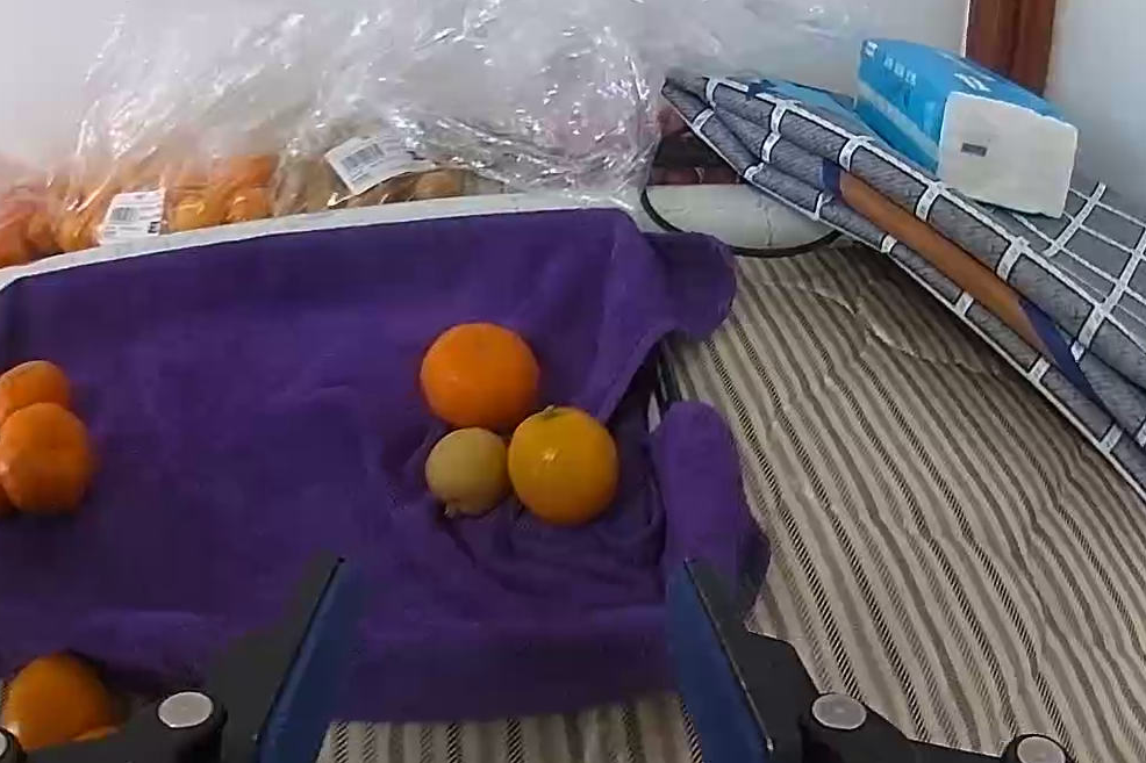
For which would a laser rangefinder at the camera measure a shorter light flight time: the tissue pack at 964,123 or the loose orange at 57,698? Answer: The loose orange.
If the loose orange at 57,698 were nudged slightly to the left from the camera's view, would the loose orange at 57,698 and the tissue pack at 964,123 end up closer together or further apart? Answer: Further apart.
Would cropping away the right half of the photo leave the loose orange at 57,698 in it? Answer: Yes.
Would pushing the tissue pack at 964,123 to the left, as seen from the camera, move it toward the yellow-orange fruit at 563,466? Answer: Yes.
